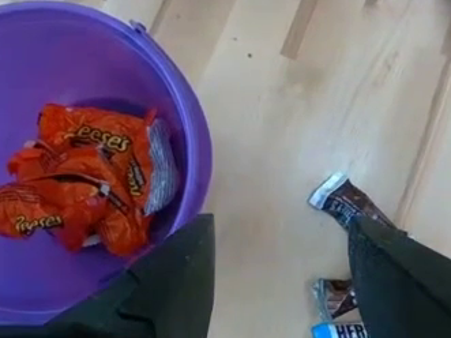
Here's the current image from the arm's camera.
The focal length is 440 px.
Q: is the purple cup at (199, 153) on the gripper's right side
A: No.
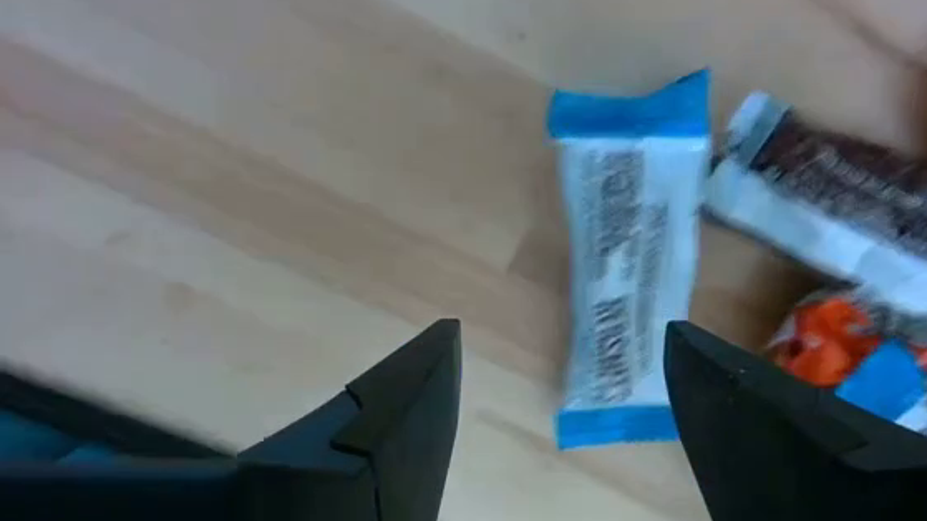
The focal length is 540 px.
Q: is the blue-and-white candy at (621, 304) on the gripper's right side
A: Yes.
